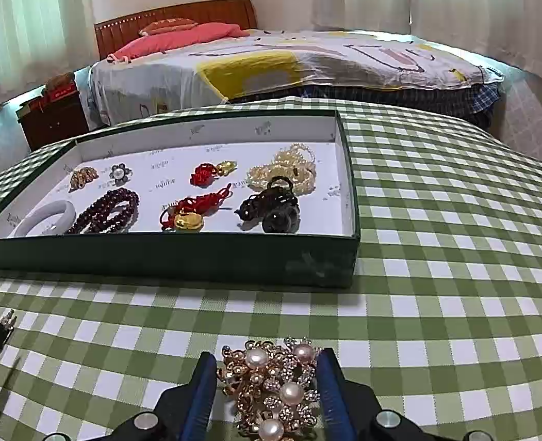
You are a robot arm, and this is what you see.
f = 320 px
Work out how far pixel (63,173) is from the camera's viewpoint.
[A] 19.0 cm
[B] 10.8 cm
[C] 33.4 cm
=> C
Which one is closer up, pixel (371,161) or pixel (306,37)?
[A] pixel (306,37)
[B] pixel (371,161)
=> B
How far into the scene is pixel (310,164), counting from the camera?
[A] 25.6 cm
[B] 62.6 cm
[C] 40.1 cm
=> A
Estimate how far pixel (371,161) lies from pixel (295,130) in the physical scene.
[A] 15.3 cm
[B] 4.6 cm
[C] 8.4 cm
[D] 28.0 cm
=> C
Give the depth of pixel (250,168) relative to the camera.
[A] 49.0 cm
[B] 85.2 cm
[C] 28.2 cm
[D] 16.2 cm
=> C
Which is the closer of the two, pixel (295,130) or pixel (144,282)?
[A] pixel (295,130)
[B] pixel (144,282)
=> B
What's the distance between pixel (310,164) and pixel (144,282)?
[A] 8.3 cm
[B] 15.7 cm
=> B
